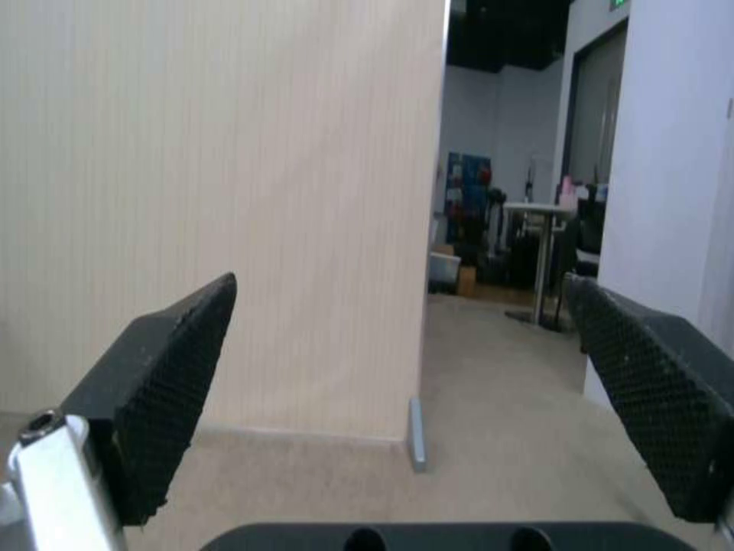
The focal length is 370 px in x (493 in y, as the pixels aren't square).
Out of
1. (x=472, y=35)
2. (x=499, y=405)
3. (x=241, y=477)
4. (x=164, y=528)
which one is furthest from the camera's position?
(x=472, y=35)

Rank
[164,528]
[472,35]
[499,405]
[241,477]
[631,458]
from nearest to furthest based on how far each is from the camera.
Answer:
[164,528], [241,477], [631,458], [499,405], [472,35]

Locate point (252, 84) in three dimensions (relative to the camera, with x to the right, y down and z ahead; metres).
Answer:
(-0.309, -0.376, 0.969)

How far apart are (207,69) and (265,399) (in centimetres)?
70.7

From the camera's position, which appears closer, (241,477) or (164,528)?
(164,528)

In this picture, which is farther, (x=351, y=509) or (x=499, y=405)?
(x=499, y=405)

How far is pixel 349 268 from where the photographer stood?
105.7 cm

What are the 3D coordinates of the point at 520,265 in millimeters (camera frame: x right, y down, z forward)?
(1980, -98, 4889)

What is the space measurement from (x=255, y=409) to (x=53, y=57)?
0.88 meters

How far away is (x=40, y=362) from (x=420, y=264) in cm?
111.4

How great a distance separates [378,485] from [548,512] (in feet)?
1.38

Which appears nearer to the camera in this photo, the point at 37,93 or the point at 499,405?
the point at 37,93

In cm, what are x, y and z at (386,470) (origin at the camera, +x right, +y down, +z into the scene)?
(4.4, 39.9, 100.8)

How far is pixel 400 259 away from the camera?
106.0 centimetres

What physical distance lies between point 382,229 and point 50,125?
902mm

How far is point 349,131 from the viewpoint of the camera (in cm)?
99.9

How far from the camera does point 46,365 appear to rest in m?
1.05

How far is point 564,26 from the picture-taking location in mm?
5163

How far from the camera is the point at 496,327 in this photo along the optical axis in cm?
284.2

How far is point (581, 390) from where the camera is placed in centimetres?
174.2

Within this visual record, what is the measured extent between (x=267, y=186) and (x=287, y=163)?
0.232ft

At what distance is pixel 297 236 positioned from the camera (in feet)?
3.40

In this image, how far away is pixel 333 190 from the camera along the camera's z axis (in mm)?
1022
